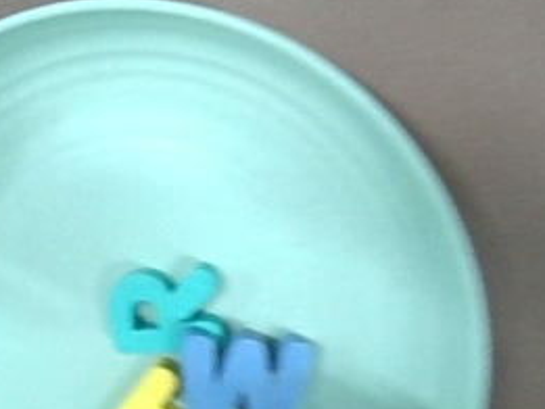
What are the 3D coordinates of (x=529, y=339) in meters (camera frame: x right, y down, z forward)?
(0.073, 0.039, 0.242)

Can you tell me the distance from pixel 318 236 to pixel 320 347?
1.34 inches

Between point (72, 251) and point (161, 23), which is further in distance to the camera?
point (72, 251)

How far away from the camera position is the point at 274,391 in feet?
0.784

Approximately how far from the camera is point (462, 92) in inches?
9.05

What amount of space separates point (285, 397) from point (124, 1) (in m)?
0.122

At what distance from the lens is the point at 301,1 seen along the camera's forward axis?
229 mm

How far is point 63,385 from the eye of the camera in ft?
0.837

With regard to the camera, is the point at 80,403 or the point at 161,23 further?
the point at 80,403

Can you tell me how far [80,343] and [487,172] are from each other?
0.436 ft

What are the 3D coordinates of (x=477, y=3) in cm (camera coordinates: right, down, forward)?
(5.4, -5.4, 22.5)

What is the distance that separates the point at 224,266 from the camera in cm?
24.2

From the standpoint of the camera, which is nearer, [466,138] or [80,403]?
[466,138]

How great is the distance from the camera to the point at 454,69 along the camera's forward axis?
0.229m

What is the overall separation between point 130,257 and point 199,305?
2.6 cm

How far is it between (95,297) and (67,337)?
0.055ft

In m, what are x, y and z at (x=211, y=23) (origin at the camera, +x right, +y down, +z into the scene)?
(-0.016, -0.046, 0.208)

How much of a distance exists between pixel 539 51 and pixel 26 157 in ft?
0.488

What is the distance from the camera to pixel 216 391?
9.39 inches

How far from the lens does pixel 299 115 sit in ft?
0.733

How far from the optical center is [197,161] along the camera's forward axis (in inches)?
9.27
